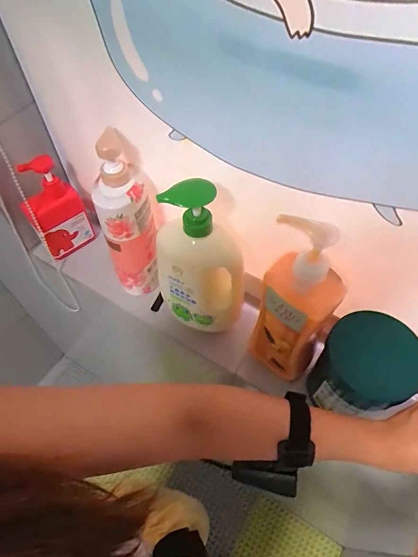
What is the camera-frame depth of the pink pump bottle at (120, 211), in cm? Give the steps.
Opposite edges: (102, 133), (152, 291)
True span across the view ≈ 24.2 cm
Apparent span = √((152 − 102)² + (291 − 133)²) = 166 px
Focal length ≈ 370 px
Distance = focal length × true span / apparent span = 370 × 24.2 / 166 = 53.9 cm
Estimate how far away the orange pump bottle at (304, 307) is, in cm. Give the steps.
Opposite edges: (320, 221), (284, 380)
True span across the view ≈ 19.7 cm
Apparent span = √((320 − 284)² + (380 − 221)²) = 163 px
Distance = focal length × true span / apparent span = 370 × 19.7 / 163 = 44.7 cm
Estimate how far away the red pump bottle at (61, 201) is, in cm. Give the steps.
Opposite edges: (23, 163), (80, 248)
True span across the view ≈ 17.3 cm
Apparent span = √((80 − 23)² + (248 − 163)²) = 102 px
Distance = focal length × true span / apparent span = 370 × 17.3 / 102 = 62.8 cm
